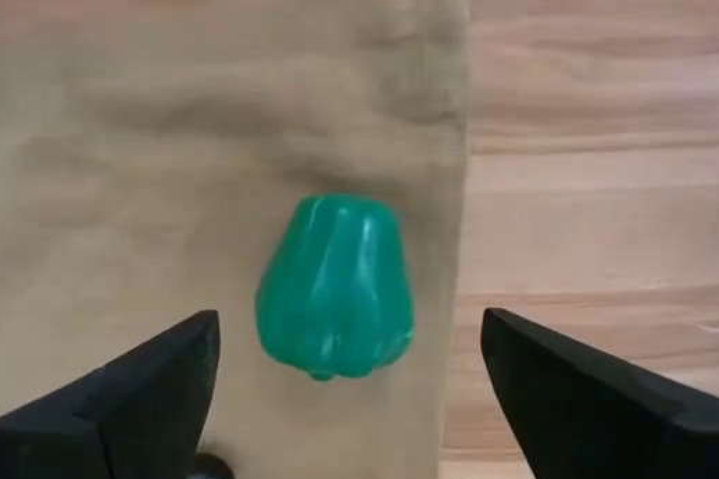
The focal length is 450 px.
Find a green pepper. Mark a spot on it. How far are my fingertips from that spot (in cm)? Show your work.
Where the fingertips would meet: pixel (357, 328), depth ≈ 10.9 cm
Green pepper: pixel (335, 289), depth ≈ 13.2 cm
Ahead = object depth − fingertip depth = 13.2 − 10.9 = 2.3 cm
Right of the fingertips ≈ -0.4 cm
Down from the fingertips ≈ -0.7 cm
Total distance = √(ahead² + right² + down²) = √(2.3² + (-0.4)² + (-0.7)²) = 2.4 cm
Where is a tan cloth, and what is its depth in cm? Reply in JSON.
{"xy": [70, 153], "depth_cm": 15.3}
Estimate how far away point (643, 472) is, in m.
0.061
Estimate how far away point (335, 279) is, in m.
0.132
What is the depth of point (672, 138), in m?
0.146
